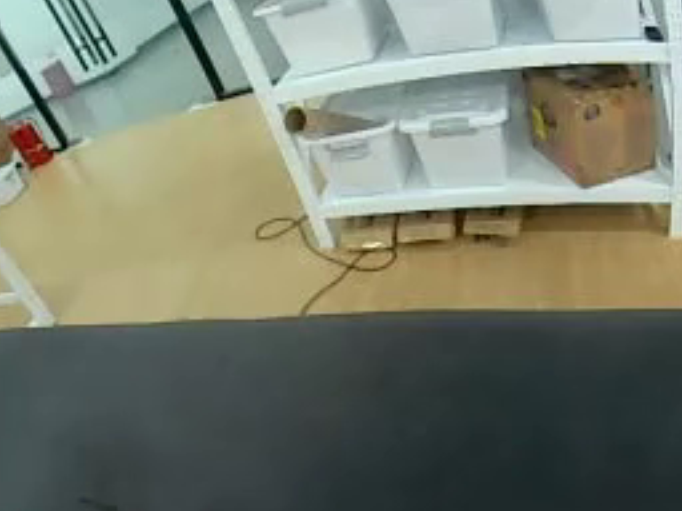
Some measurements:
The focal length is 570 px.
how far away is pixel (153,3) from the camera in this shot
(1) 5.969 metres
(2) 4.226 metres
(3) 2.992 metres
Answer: (3)
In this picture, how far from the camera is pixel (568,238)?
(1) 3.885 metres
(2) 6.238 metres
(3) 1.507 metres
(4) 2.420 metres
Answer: (3)
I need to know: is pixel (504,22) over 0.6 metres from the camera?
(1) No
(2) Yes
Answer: (2)
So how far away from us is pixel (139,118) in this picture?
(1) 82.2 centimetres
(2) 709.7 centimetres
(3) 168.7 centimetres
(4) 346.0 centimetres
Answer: (4)
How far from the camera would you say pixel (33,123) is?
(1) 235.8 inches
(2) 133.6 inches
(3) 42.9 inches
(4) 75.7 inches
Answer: (2)
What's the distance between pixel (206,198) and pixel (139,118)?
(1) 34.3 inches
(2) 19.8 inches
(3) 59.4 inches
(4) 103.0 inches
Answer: (3)
